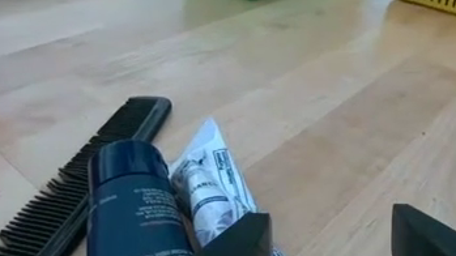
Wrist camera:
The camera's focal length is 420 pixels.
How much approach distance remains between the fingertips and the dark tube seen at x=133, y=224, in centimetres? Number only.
2.1
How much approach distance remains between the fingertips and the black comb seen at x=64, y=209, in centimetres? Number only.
5.0
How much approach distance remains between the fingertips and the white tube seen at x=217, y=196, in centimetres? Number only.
3.7
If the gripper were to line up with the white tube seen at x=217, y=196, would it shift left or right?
left
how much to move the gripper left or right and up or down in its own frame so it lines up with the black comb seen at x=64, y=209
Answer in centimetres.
left by 9.9, down by 2.4
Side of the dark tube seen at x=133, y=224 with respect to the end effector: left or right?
left
